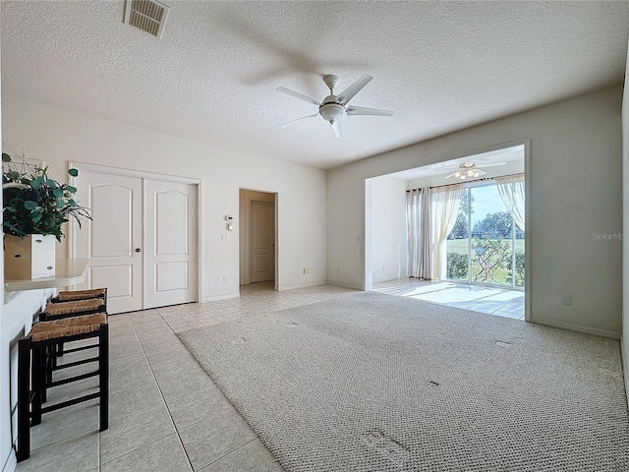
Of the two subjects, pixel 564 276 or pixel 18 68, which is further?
pixel 564 276

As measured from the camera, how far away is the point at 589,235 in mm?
3143

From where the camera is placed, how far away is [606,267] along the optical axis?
303 centimetres

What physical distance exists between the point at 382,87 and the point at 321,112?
2.40 feet

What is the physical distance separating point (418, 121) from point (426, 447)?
3789 mm

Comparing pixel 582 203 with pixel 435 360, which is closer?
pixel 435 360

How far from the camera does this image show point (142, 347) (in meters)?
2.81

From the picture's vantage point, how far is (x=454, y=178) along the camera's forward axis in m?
6.69

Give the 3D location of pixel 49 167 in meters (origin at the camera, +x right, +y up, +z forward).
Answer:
(-3.38, 0.87, 3.42)

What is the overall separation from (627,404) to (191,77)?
4.48 metres

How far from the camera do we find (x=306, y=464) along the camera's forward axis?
1370 mm

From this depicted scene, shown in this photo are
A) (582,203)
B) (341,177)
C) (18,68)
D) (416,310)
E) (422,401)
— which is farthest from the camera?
(341,177)

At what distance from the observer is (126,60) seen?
252 centimetres

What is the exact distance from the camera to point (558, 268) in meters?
3.37

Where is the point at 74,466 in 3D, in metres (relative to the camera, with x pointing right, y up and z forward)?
(-1.23, -1.18, 1.38)

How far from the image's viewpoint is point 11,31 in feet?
7.09

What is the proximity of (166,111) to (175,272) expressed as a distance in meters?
2.50

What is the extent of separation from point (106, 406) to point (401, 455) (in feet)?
5.69

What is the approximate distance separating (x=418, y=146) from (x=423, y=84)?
2044 mm

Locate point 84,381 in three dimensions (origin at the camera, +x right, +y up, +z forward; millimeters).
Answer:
(-1870, -1176, 2176)

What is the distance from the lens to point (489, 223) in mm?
6363

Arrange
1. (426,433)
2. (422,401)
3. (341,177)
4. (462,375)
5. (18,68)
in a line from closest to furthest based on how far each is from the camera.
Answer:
(426,433), (422,401), (462,375), (18,68), (341,177)

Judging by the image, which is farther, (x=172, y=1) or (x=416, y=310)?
(x=416, y=310)
